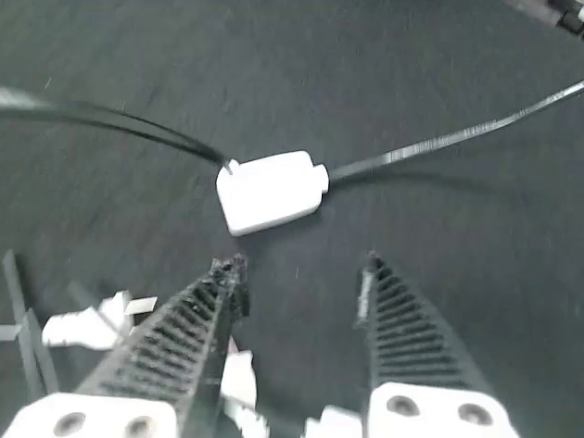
Input: How far into the scene is the spot at pixel <321, 273>, counting from the camera (mm)?
Output: 219
Input: Could you estimate how far the spot at pixel <335, 84> is from the camera (mm)?
Output: 245
Input: Any idea how far the spot at pixel <335, 84> is from the spot at pixel <30, 267> (mm)?
Output: 189
Input: How far back from the lens is the spot at pixel <497, 304> (mm)?
Output: 222
Input: How far off is the spot at pixel <30, 267> from whoever took this picture (mm)?
Output: 208
Input: Find the distance between the spot at pixel <357, 361> and the camera. Report lengths in mm.
Output: 210
Input: Checking: how far is the spot at pixel <508, 278> from my camera right now (mm)?
Output: 226
